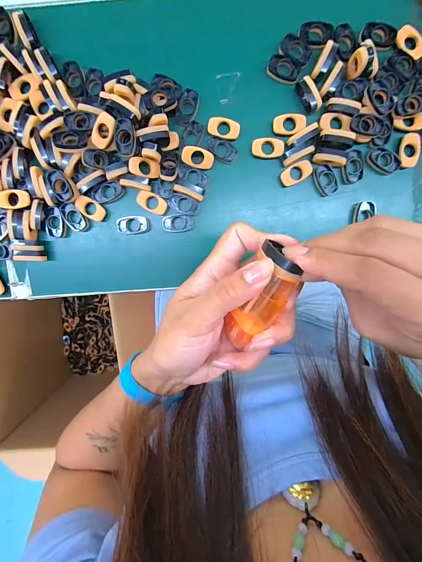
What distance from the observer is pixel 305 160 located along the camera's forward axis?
0.295m

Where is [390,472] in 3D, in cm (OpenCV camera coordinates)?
(10.2, 10.8, 16.2)

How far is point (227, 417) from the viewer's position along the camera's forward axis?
8.40 inches

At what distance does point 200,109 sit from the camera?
296mm

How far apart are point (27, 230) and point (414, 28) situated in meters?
0.436

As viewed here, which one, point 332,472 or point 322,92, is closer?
point 332,472

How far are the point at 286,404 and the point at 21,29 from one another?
0.420 meters

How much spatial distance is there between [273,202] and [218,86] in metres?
0.131

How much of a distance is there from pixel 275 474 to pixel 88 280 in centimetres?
26.3

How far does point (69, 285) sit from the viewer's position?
0.327 meters

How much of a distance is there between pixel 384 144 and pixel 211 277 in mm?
254

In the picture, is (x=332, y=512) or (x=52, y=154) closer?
(x=332, y=512)

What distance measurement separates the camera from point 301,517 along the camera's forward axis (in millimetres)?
166

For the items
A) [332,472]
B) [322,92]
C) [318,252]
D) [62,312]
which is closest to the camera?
[318,252]

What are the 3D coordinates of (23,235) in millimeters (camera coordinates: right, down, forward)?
(-199, -48, 303)

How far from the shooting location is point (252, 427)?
0.671 feet

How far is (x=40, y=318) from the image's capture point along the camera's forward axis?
2.876 feet

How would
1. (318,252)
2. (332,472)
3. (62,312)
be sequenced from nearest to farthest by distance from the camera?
(318,252), (332,472), (62,312)

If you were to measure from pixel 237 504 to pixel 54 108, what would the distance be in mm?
370

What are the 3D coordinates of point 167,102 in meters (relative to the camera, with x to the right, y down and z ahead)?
(-0.042, -0.175, 0.280)

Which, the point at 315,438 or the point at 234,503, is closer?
the point at 234,503

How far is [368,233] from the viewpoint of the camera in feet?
0.464

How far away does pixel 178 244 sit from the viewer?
0.323 m
